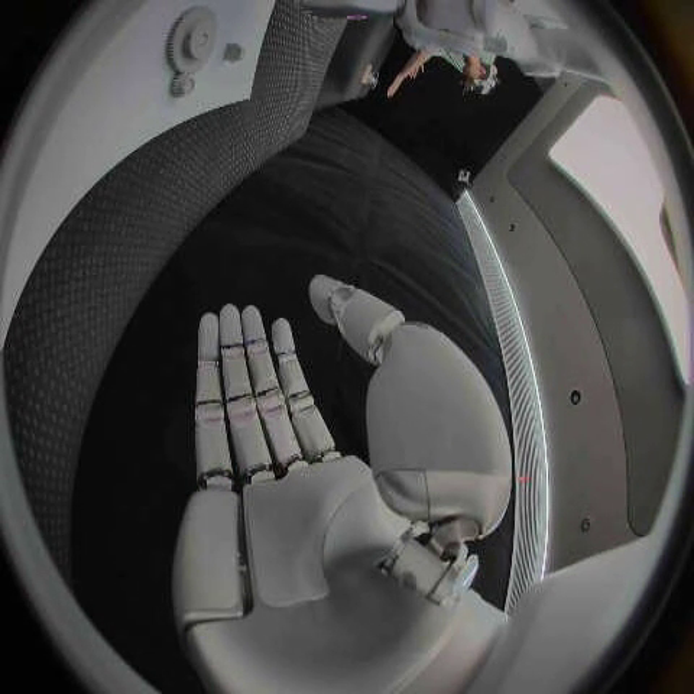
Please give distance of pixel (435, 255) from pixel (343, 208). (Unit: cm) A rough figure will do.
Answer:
80 centimetres.
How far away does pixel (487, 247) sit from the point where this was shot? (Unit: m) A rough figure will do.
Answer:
1.90 metres.
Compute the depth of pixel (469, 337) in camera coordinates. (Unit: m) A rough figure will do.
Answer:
1.21 metres.
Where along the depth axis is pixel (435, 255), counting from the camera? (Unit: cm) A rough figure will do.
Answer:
137 centimetres.
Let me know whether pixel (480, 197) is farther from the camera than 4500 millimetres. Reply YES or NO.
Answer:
NO.
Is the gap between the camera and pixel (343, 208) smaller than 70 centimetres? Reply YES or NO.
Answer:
NO.
